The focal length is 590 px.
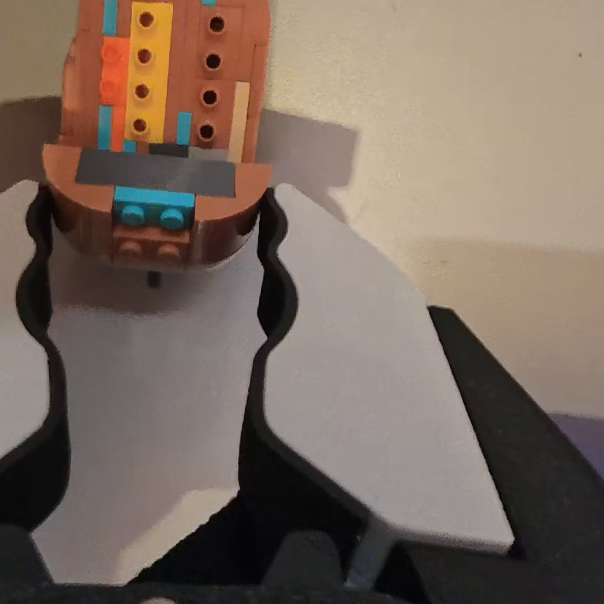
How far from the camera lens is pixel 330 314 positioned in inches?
3.76

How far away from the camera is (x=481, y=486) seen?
77mm

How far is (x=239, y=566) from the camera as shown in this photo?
0.231 m

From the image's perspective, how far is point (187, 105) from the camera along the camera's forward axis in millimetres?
132

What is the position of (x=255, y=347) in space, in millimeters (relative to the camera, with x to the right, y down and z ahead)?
(-18, 14, 200)

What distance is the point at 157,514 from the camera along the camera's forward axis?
22.7cm

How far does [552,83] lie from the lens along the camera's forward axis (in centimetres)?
17.2

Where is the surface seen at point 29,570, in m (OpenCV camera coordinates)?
(-0.027, 0.026, 0.057)

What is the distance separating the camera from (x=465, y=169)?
0.180 metres

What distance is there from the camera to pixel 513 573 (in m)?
0.070

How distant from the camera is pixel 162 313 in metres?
0.191
